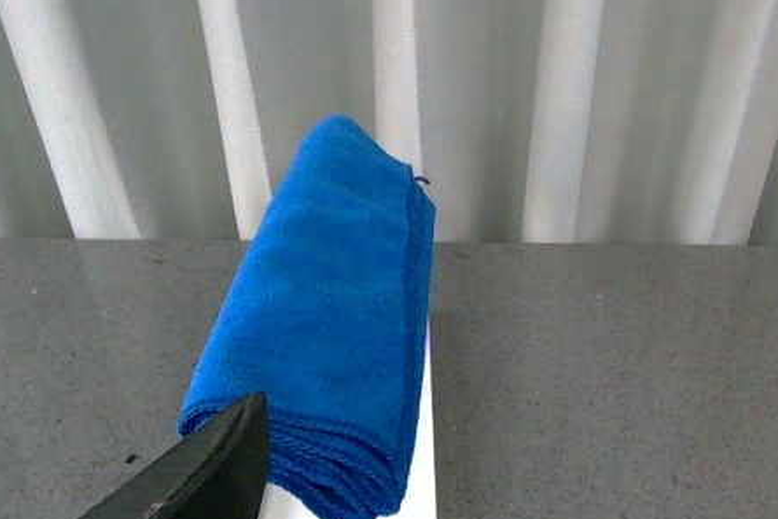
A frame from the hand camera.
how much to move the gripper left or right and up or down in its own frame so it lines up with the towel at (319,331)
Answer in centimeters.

To line the gripper up with the towel at (319,331) in its own frame, it should move 8.0 cm to the left and 10.3 cm down.

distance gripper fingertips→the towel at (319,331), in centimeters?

The Euclidean distance from the gripper fingertips to the towel is 21.7 cm.

